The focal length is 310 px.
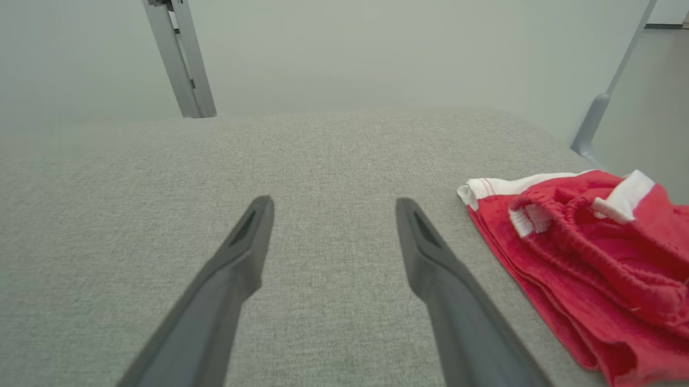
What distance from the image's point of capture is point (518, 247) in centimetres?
21.0

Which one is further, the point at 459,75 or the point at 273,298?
the point at 459,75

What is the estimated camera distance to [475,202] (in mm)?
245

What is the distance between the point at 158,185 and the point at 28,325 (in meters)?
0.129

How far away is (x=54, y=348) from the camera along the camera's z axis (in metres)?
0.158

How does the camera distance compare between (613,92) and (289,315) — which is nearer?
(289,315)

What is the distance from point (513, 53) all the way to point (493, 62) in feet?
0.149

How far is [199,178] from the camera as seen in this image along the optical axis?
0.886ft

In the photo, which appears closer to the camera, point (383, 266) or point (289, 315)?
point (289, 315)

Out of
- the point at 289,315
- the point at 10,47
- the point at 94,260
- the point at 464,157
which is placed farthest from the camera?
the point at 10,47

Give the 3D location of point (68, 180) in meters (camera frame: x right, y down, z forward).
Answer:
(-0.258, -0.012, 0.268)

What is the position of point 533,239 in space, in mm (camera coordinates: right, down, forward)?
(119, 29, 204)

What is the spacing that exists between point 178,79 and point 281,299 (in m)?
0.616

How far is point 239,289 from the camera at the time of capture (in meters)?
0.080

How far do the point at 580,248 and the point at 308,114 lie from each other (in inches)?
12.12

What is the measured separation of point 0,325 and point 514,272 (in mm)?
314

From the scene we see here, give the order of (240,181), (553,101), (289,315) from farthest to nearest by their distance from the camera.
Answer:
1. (553,101)
2. (240,181)
3. (289,315)

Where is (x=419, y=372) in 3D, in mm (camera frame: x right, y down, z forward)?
(37, 90, 161)

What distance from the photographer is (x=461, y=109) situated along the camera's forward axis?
0.416 metres

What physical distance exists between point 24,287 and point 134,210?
82 millimetres

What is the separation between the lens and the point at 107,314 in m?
0.174

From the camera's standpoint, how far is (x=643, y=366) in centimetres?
14.4

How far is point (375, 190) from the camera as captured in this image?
10.36 inches
